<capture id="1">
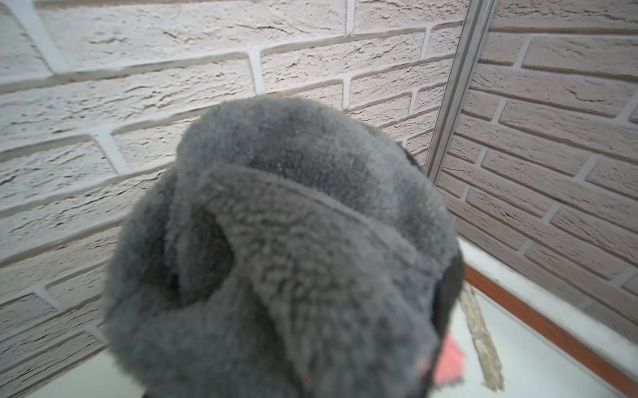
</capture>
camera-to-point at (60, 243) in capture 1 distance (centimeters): 25.0
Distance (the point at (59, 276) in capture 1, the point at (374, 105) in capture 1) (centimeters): 49.3
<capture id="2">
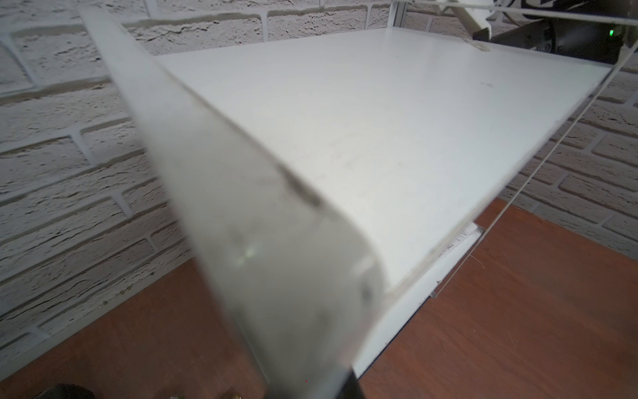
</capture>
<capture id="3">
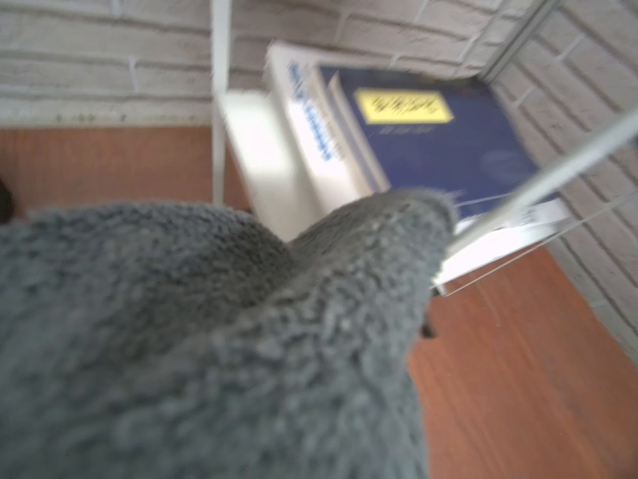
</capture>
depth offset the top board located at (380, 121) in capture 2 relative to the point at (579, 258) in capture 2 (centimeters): -40.1
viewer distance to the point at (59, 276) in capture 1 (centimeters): 26.5
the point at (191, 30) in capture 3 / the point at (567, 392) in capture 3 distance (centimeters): 72.9
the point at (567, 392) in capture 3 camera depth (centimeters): 41.8
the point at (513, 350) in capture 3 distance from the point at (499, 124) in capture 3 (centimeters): 33.9
